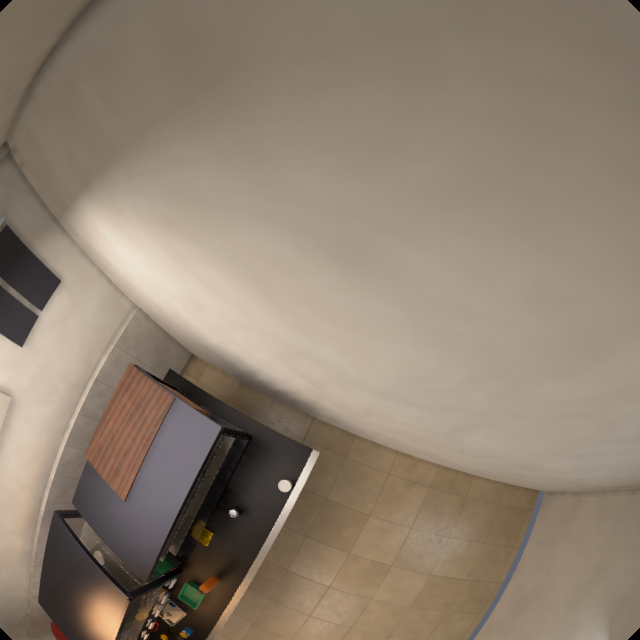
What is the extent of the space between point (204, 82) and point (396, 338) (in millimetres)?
514

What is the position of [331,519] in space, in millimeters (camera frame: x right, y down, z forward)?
(108, 1876, 2031)

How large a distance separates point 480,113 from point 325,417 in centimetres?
225.5

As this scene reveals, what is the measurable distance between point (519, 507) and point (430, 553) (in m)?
1.113

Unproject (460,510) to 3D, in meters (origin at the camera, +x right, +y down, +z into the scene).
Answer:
(1.400, 1.899, 1.933)

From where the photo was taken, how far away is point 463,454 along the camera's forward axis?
4.221 feet

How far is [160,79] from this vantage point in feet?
0.640

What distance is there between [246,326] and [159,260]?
1.213 ft

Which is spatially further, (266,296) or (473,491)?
(473,491)

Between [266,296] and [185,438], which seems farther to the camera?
[185,438]

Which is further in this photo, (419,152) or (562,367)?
(562,367)

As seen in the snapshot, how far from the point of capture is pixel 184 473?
1.058 meters

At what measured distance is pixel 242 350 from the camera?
1.267 meters

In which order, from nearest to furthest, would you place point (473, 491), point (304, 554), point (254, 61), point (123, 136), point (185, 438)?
point (254, 61) < point (123, 136) < point (185, 438) < point (304, 554) < point (473, 491)

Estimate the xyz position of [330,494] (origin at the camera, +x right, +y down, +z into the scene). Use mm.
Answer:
(99, 1647, 2156)

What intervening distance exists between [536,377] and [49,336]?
2.489 metres

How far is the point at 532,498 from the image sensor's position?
71.79 inches

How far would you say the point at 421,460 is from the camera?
2.244 metres

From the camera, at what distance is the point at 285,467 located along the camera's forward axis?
153.1cm

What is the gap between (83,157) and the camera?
390mm

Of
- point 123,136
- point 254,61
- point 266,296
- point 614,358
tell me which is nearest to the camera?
point 254,61

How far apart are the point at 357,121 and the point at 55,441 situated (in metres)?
2.826

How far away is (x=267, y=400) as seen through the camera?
2641mm
